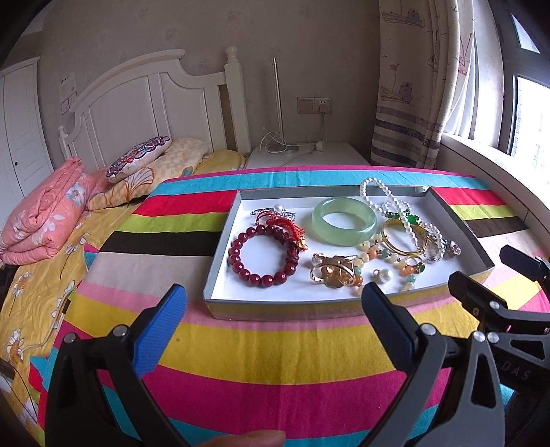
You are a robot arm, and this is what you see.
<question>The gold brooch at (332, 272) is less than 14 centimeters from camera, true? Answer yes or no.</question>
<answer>no</answer>
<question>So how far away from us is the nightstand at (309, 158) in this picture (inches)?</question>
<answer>about 33.2 inches</answer>
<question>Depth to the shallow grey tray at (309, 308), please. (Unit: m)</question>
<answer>about 0.143 meters</answer>
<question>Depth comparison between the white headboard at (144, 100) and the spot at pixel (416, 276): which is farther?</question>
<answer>the white headboard at (144, 100)</answer>
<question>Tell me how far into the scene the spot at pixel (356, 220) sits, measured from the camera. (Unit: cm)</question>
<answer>about 25.4 centimeters</answer>
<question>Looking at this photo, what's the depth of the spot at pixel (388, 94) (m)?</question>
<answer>about 0.627 meters</answer>
